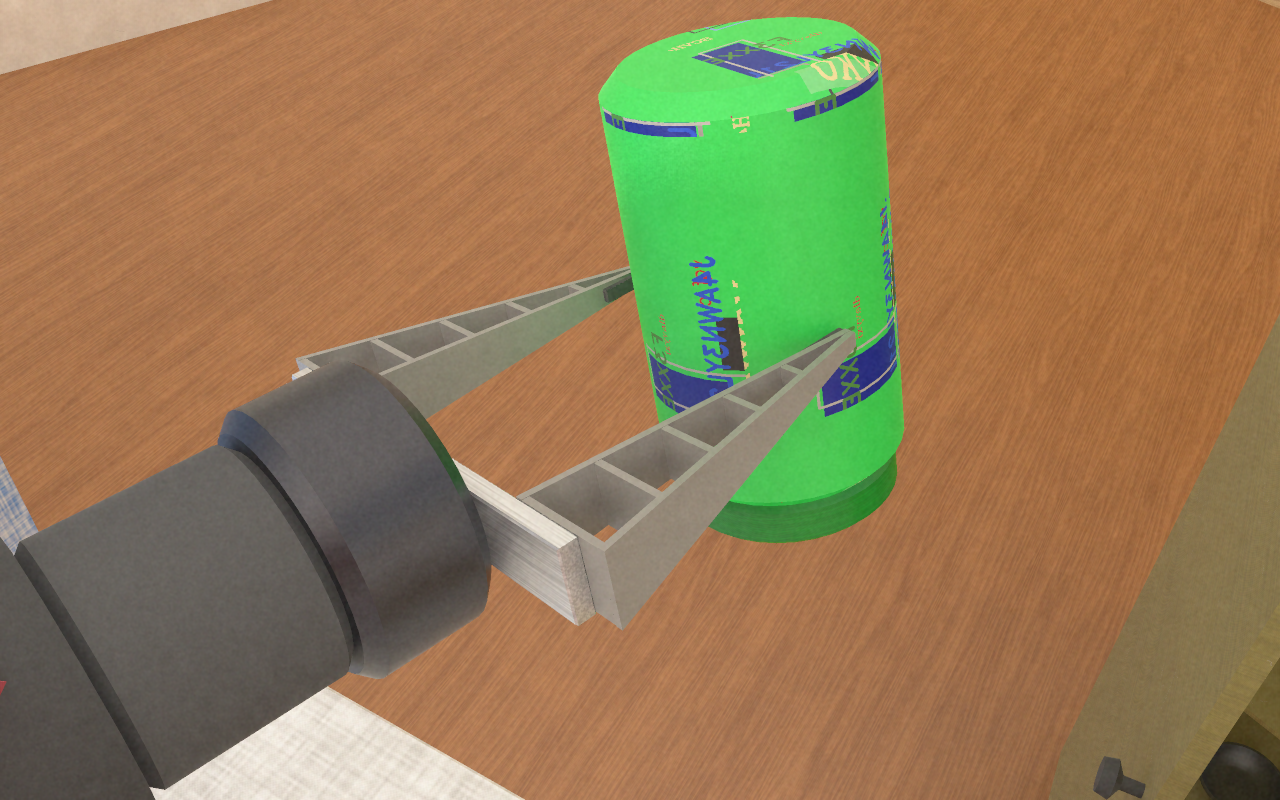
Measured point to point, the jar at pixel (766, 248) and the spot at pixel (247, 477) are 146 millimeters apart.
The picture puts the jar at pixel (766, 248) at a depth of 321 millimeters.
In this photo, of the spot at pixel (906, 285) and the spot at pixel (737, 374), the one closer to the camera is the spot at pixel (737, 374).
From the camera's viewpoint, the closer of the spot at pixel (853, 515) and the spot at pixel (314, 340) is the spot at pixel (853, 515).
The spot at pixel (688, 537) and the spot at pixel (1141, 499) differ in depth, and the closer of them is the spot at pixel (688, 537).
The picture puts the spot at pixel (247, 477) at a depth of 264 millimeters.
